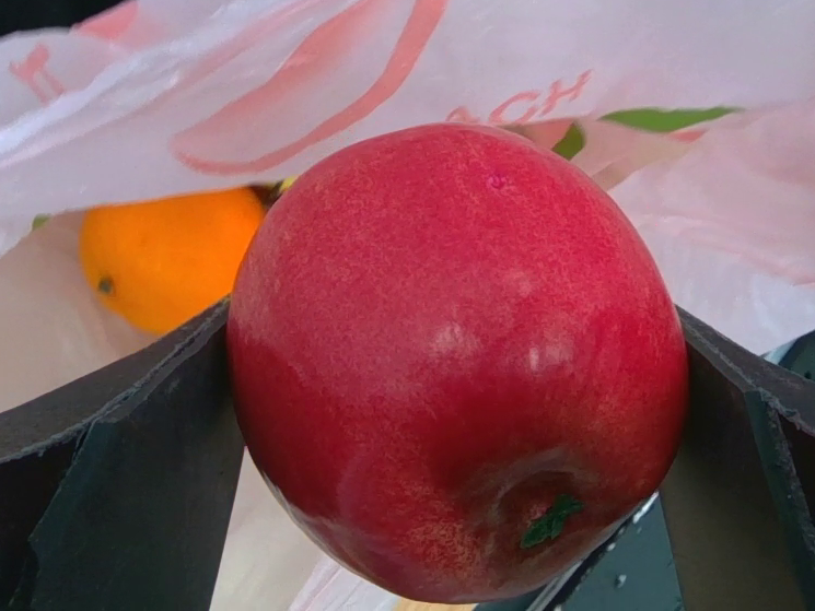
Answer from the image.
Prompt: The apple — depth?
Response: 95mm

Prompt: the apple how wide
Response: 69mm

